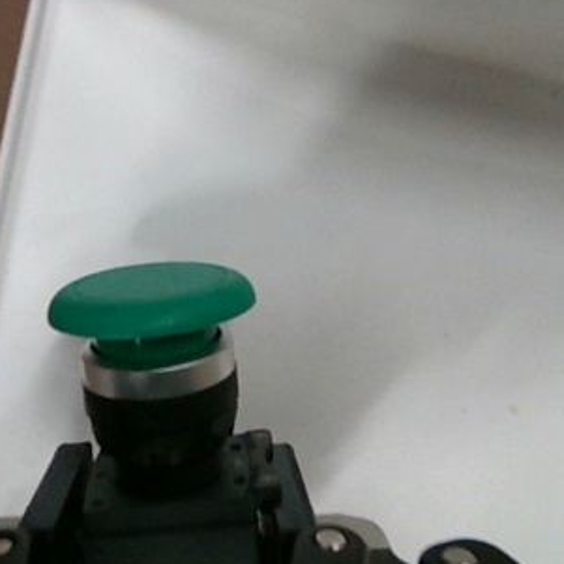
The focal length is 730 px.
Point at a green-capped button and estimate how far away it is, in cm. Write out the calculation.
Pixel: (150, 315)
Opposite edges: (49, 315), (237, 315)
Apparent span = 237 - 49 = 188 px
Physical span ~ 3.5 cm
Distance = focal length * physical span / apparent span = 730 * 3.5 / 188 = 13.6 cm
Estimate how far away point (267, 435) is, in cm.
15.6
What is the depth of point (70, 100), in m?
0.229
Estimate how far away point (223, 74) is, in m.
0.237
